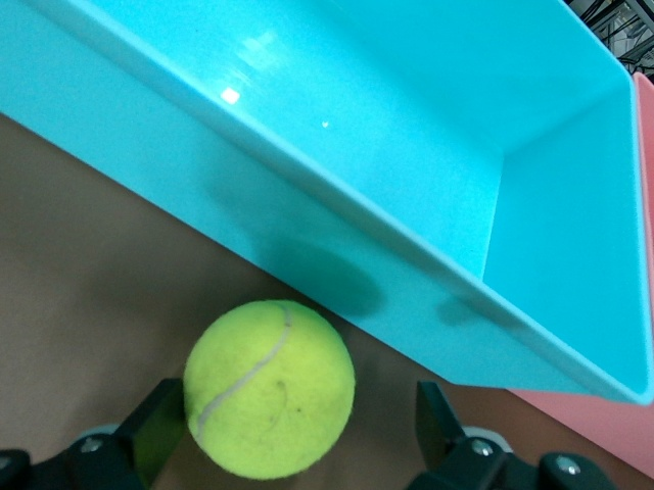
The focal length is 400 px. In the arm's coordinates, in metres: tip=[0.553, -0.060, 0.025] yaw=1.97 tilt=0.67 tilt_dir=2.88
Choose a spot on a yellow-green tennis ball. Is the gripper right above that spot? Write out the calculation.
Yellow-green tennis ball: pixel (269, 375)
Spot straight below the gripper: (303, 390)
Gap right in the image ≈ -0.023 m
Gap up in the image ≈ 0.004 m
Image right, in the arm's axes = (cos(yaw), sin(yaw)) = (cos(1.97), sin(1.97)) = (-0.389, 0.921)
Image up, in the arm's axes = (-sin(yaw), cos(yaw)) = (-0.921, -0.389)
Move = gap right × image right + gap up × image up = -0.023 × (-0.389, 0.921) + 0.004 × (-0.921, -0.389) = (0.005, -0.023) m
Goal = tip + move = (0.553, -0.060) + (0.005, -0.023) = (0.558, -0.083) m
Length of the move = √(0.005² + (-0.023)²) = 0.024 m
Lined up (within 0.02 m)? 0.024 ≥ 0.02, so no
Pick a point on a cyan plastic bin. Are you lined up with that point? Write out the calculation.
Cyan plastic bin: pixel (423, 162)
Spot straight below the gripper: (303, 390)
Gap right in the image ≈ 0.112 m
Gap up in the image ≈ 0.167 m
Image right, in the arm's axes = (cos(yaw), sin(yaw)) = (cos(1.97), sin(1.97)) = (-0.389, 0.921)
Image up, in the arm's axes = (-sin(yaw), cos(yaw)) = (-0.921, -0.389)
Move = gap right × image right + gap up × image up = 0.112 × (-0.389, 0.921) + 0.167 × (-0.921, -0.389) = (-0.197, 0.038) m
Goal = tip + move = (0.553, -0.060) + (-0.197, 0.038) = (0.356, -0.022) m
Length of the move = √((-0.197)² + 0.038²) = 0.201 m
Lined up (within 0.02 m)? 0.201 ≥ 0.02, so no
